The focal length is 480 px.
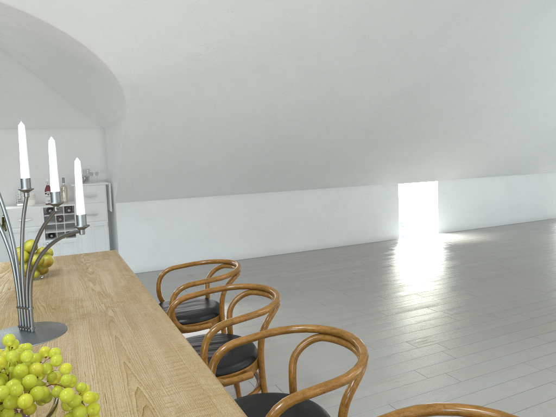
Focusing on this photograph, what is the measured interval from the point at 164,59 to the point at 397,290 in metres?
3.17

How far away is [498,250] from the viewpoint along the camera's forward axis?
6666mm

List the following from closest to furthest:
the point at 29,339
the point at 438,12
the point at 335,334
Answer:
1. the point at 29,339
2. the point at 335,334
3. the point at 438,12

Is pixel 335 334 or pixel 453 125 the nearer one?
pixel 335 334

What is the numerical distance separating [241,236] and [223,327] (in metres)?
4.64

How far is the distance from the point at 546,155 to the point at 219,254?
6.15m

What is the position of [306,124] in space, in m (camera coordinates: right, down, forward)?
(0.34, -0.82, 5.71)

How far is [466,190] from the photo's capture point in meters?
8.47

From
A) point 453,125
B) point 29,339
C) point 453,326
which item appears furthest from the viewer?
point 453,125

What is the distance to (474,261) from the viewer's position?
604 cm

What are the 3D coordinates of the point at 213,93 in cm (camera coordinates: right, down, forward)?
(-64, -100, 481)

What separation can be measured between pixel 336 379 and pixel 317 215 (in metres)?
5.75

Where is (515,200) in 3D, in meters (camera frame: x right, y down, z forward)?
(4.45, 0.12, 9.01)

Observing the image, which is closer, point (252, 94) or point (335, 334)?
point (335, 334)

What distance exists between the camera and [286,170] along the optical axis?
6.46 m

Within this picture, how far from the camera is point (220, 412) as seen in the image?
1130mm

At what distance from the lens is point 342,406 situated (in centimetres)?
156

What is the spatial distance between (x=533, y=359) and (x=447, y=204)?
5.33 meters

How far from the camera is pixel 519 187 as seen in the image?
9036mm

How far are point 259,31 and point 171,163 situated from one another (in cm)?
201

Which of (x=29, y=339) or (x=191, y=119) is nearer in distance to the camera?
(x=29, y=339)

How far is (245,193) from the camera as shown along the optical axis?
6.66m

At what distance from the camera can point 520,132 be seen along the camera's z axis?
753 centimetres
